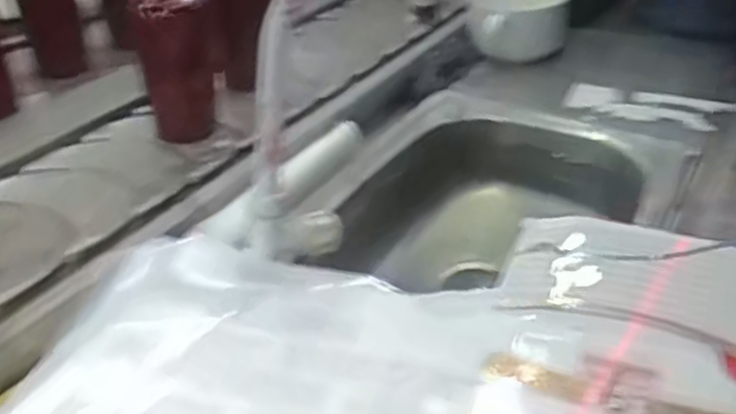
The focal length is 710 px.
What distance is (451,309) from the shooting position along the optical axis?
60.4 cm

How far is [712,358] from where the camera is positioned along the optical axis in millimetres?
544

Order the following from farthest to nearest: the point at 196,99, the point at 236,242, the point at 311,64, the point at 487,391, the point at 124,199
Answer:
1. the point at 311,64
2. the point at 196,99
3. the point at 124,199
4. the point at 236,242
5. the point at 487,391

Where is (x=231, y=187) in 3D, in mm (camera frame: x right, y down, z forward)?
(-130, -20, 688)

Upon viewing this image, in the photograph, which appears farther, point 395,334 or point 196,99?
point 196,99

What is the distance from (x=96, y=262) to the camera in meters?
0.659

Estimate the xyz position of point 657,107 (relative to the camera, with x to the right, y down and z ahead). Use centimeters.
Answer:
(39.0, -13.4, 93.3)

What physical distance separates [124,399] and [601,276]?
40.5 centimetres

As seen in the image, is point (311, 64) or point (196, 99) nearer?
point (196, 99)

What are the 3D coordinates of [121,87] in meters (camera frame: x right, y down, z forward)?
(-0.283, -0.138, 0.823)

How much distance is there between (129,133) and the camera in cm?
83.6

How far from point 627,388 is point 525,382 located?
0.247 ft

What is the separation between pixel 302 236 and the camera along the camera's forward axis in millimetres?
643

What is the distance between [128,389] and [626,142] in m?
0.638

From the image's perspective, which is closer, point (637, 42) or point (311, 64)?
point (311, 64)

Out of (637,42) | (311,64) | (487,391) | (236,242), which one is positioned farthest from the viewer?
(637,42)

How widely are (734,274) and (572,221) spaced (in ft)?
0.500

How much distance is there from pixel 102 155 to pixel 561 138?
0.547 m

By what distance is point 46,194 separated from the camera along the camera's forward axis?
744 mm

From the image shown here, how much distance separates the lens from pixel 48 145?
80.6cm

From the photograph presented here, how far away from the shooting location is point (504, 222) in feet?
2.877

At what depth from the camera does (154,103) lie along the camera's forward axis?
0.814 metres

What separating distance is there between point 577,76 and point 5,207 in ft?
2.982
